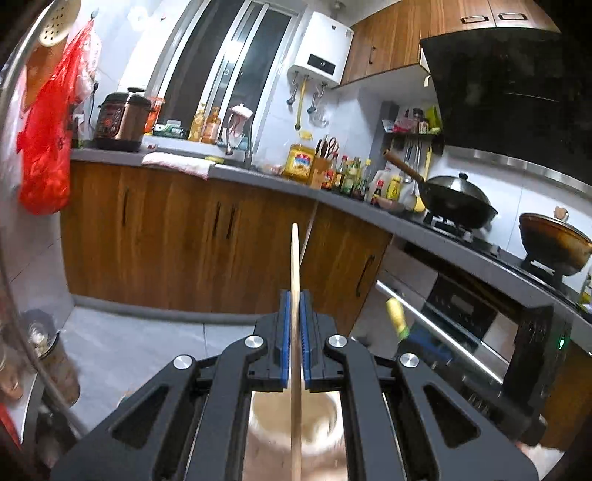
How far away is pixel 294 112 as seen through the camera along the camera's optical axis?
1.371 m

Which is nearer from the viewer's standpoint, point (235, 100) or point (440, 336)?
point (440, 336)

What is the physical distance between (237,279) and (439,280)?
0.850 metres

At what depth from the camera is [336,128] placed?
1409 millimetres

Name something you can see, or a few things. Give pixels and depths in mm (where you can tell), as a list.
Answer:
- pressure cooker (122, 122): 662 mm
- cream ceramic holder (318, 418)
- oven (481, 318): 353 mm

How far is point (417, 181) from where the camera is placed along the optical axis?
685 mm

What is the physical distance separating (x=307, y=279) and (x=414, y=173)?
2.160 ft

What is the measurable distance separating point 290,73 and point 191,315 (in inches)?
63.30

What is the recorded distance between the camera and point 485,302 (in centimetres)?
35.4

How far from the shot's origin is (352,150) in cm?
134.6

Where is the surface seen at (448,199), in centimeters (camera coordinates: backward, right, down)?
(-64.3, 53.3, -14.9)

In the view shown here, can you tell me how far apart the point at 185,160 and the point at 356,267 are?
743 mm

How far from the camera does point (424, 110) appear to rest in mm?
1020

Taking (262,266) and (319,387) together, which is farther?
(262,266)

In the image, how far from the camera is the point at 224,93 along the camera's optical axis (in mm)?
1286

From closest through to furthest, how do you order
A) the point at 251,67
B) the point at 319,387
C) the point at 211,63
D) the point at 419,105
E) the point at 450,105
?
the point at 319,387 → the point at 450,105 → the point at 419,105 → the point at 211,63 → the point at 251,67

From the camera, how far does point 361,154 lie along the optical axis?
4.536 feet

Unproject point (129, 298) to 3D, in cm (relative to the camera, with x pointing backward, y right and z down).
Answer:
(-86.0, -78.4, 26.2)
